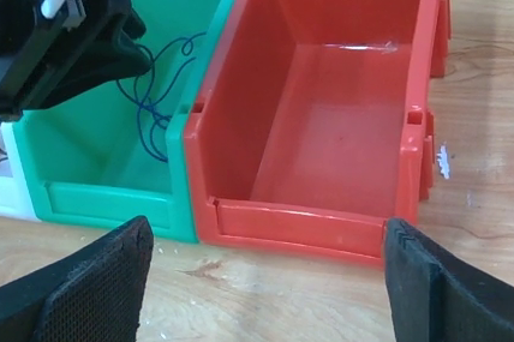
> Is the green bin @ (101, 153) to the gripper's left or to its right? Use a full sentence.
To line up with the green bin @ (101, 153), the gripper must shift left.
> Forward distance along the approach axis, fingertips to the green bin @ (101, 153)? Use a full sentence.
The along-axis distance from the fingertips to the green bin @ (101, 153) works out to 16.6 centimetres.
